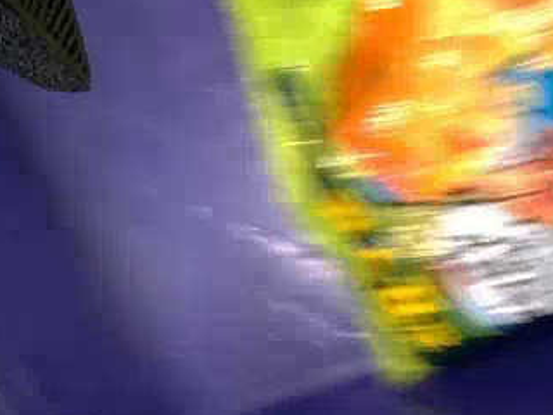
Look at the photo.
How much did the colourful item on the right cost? I can't tell its price from the photo.
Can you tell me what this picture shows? It's a blurry close-up of a shiny, colourful package in yellow-green, orange and white beside a plain purple-blue surface, with a dark ridged tip poking in at the top left.
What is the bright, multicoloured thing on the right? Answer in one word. Package
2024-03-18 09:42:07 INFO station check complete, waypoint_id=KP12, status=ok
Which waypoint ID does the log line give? KP12
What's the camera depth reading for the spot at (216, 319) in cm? It's roughly 31.6cm from the lens.
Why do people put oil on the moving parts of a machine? Oil reduces friction, so the parts move smoothly and wear out more slowly.
